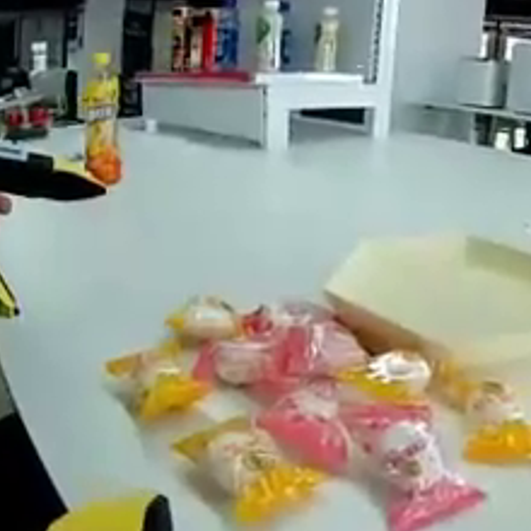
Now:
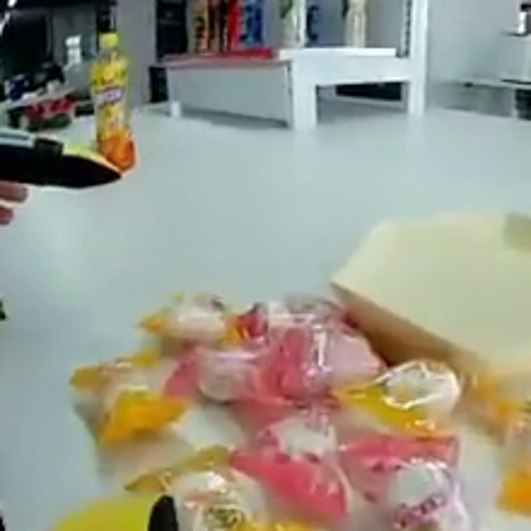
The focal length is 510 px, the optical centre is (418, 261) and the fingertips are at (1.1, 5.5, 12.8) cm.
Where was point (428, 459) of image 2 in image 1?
[410, 420]
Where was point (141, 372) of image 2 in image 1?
[171, 360]
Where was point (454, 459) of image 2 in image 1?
[429, 421]
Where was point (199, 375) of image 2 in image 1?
[218, 363]
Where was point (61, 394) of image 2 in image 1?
[96, 381]
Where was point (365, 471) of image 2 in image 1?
[363, 428]
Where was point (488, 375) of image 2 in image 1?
[452, 362]
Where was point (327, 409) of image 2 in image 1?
[329, 384]
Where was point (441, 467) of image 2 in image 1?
[420, 425]
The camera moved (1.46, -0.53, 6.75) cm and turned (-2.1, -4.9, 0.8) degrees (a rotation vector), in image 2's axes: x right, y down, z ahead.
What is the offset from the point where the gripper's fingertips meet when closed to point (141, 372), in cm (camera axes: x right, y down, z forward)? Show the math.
Same point in image 1: (171, 360)
Lens distortion: too large to triangulate
Depth by eye ≈ 22.5 cm
Right of the camera ≈ -14.0 cm
Down from the camera ≈ 5.6 cm
From the fingertips = (right, down, depth) - fingertips = (-14.0, 5.6, 22.5) - (1.1, 5.5, 12.8) = (-15.1, 0.1, 9.7) cm
Would closing now pinch that exact spot? no
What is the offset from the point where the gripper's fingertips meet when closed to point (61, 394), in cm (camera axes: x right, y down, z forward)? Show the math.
Same point in image 1: (96, 381)
Lens distortion: too large to triangulate
Depth by eye ≈ 22.6 cm
Right of the camera ≈ -19.9 cm
Down from the camera ≈ 7.4 cm
From the fingertips = (right, down, depth) - fingertips = (-19.9, 7.4, 22.6) - (1.1, 5.5, 12.8) = (-21.0, 1.9, 9.8) cm
Would closing now pinch that exact spot? no
